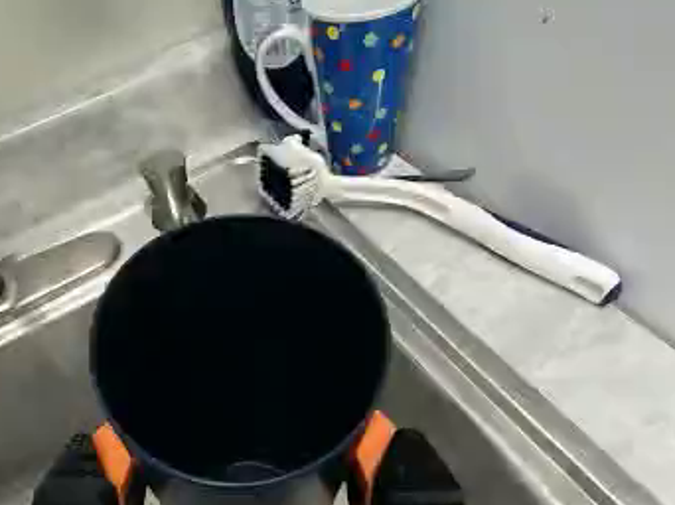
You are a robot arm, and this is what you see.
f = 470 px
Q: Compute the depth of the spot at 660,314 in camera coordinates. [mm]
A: 347mm
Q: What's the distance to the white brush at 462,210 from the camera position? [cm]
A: 40.1cm
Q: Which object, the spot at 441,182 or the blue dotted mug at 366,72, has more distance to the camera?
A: the spot at 441,182
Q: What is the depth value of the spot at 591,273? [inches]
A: 14.1in
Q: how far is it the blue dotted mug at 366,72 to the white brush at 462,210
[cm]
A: 12.8cm
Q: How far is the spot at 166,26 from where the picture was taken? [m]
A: 0.451m
